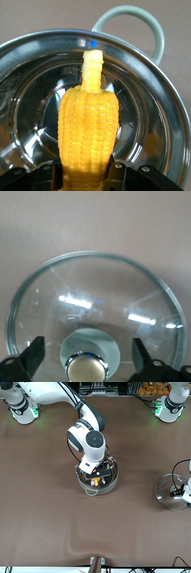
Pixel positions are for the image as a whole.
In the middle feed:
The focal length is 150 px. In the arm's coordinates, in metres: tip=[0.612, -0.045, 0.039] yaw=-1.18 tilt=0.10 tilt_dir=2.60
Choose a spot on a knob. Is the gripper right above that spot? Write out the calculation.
Knob: pixel (87, 368)
Where the gripper would land: (88, 346)
Gap right in the image ≈ 0.000 m
Gap up in the image ≈ -0.015 m
Image right, in the arm's axes = (cos(yaw), sin(yaw)) = (cos(-1.18), sin(-1.18)) = (0.381, -0.925)
Image up, in the arm's axes = (-sin(yaw), cos(yaw)) = (0.925, 0.381)
Move = gap right × image right + gap up × image up = 0.000 × (0.381, -0.925) + (-0.015) × (0.925, 0.381) = (-0.014, -0.006) m
Goal = tip + move = (0.612, -0.045) + (-0.014, -0.006) = (0.598, -0.051) m
Length of the move = √((-0.014)² + (-0.006)²) = 0.015 m
Lined up (within 0.02 m)? 0.015 < 0.02, so yes
